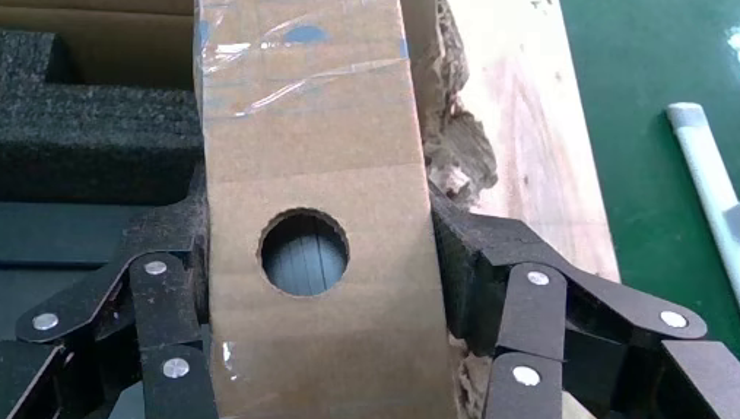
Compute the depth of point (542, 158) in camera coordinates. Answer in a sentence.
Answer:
The camera sees point (542, 158) at a depth of 46.0 in.
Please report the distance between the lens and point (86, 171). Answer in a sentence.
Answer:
From where the picture was taken, point (86, 171) is about 14.3 in away.
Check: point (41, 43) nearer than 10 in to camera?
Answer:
No
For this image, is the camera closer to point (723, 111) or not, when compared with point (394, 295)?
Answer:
No
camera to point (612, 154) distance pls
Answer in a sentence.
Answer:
Point (612, 154) sits 51.8 in from the camera.
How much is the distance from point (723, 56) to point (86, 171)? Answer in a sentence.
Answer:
The direct distance between point (723, 56) and point (86, 171) works out to 58.2 in.
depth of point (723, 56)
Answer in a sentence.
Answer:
The camera sees point (723, 56) at a depth of 58.1 in.
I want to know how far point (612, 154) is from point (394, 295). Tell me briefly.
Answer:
Straight-line distance, point (612, 154) to point (394, 295): 49.9 in.
